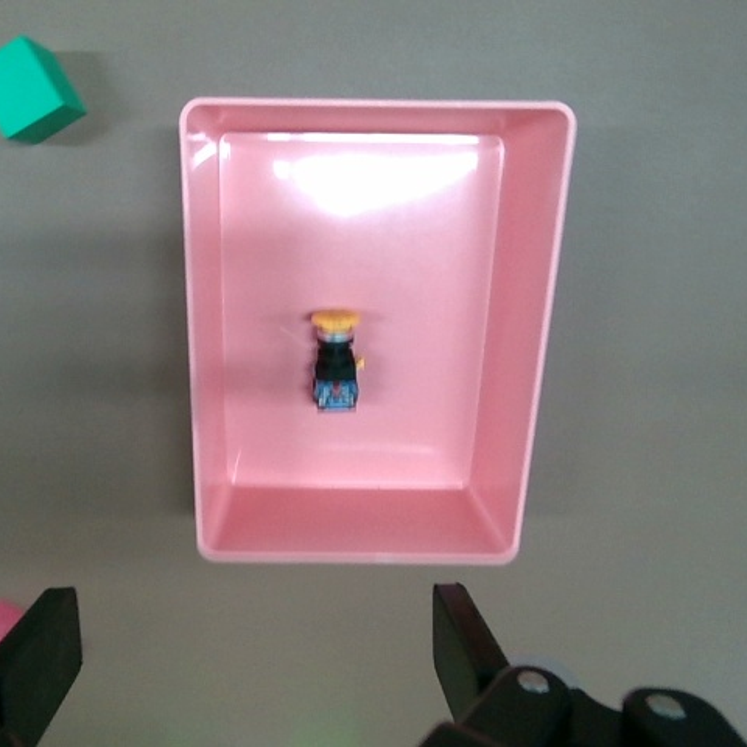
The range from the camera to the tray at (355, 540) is 0.476 m.
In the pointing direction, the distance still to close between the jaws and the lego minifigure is 0.325 m.
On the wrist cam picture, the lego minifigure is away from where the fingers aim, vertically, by 0.034 m up.
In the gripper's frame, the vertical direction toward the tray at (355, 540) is down.
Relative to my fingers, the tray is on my right.
